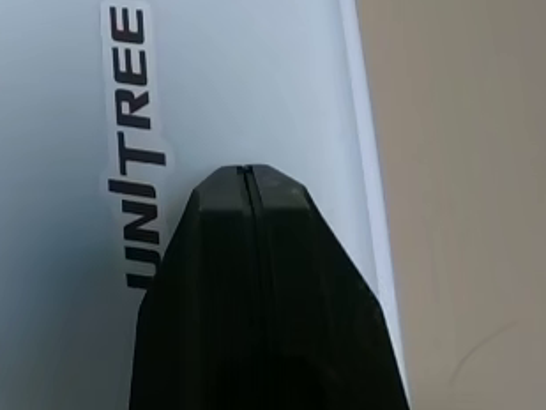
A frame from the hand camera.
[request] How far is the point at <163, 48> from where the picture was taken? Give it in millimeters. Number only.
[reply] 123
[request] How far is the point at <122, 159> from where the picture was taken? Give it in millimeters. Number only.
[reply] 119
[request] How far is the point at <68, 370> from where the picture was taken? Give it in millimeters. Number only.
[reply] 112
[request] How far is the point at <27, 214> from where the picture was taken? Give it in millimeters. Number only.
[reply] 116
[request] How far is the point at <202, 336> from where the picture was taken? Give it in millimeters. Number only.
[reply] 74
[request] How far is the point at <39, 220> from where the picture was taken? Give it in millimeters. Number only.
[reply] 116
